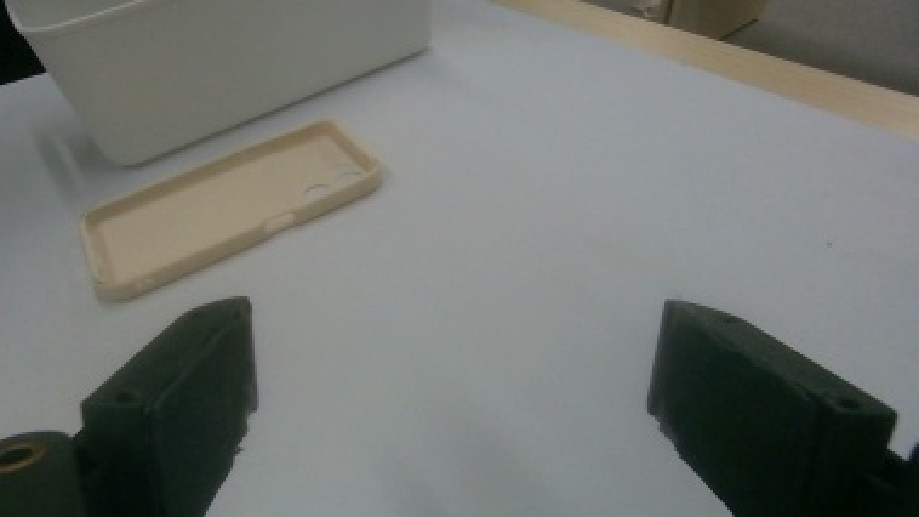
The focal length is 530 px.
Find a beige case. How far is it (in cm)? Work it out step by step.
Position in the image: (202, 214)
Edges: (88, 263), (365, 152)
Span in the image = sqrt((365 - 88)**2 + (263 - 152)**2) = 298 px
Physical span ~ 16.6 cm
Depth = focal length * physical span / span in the image = 530 * 16.6 / 298 = 29.5 cm
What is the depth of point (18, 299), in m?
0.273
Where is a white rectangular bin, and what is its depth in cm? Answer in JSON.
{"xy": [168, 66], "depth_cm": 31.7}
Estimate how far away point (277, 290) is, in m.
0.259
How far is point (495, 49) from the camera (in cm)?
41.5
